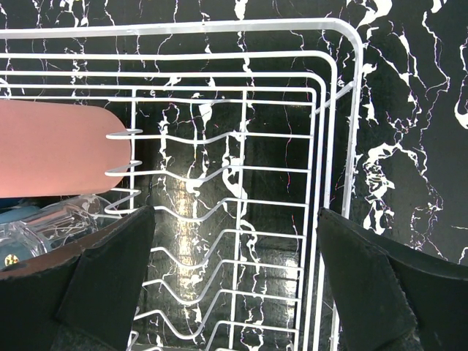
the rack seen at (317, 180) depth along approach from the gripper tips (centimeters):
9
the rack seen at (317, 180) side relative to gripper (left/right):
right
